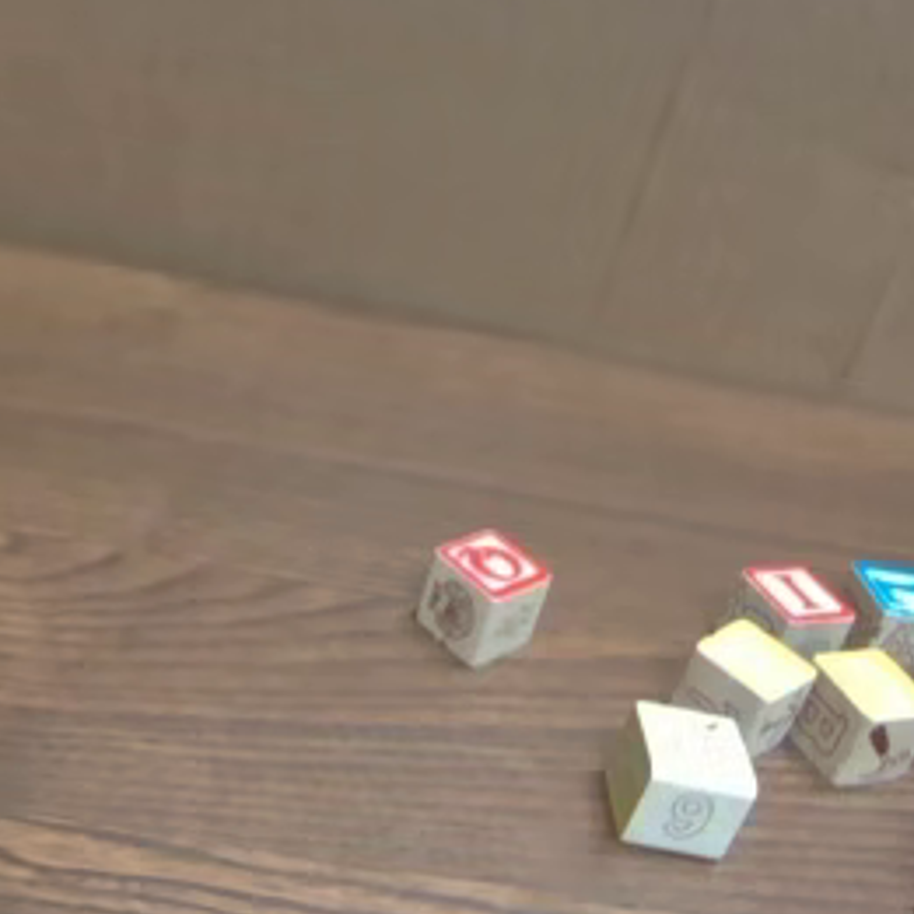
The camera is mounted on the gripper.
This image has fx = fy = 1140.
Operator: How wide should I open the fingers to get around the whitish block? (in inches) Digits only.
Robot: 1.6
